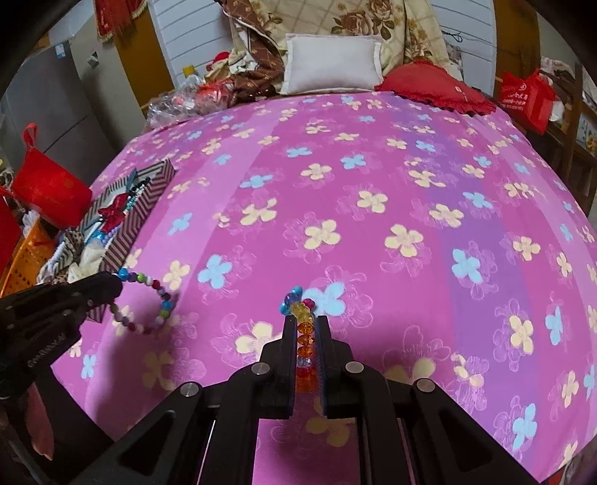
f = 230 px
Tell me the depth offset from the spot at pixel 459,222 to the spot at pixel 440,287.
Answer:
Approx. -0.037 meters
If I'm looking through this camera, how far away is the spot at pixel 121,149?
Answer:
Approx. 1.222 meters
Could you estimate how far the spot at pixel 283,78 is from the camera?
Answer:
Approx. 0.734 meters
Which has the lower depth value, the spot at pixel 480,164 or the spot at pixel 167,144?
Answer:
The spot at pixel 480,164
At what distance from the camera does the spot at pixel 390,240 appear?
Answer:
Approx. 0.216 meters
